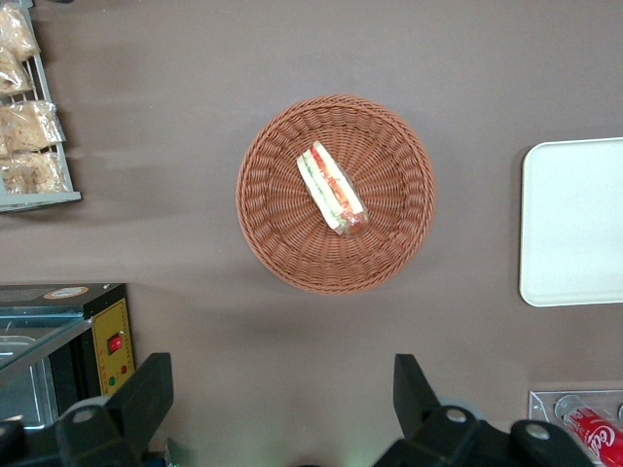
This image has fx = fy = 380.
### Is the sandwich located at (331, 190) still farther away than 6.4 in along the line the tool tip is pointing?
Yes

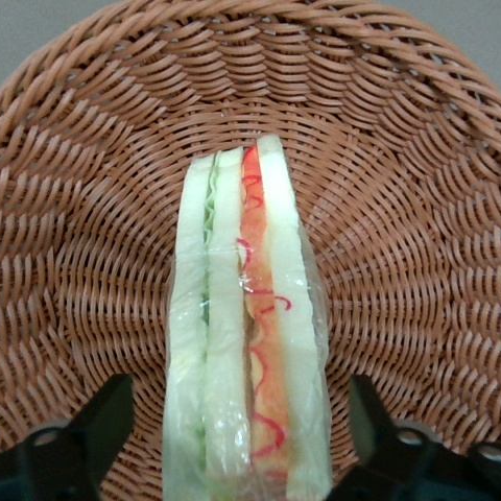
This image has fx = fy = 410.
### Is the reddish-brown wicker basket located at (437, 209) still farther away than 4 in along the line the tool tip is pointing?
No

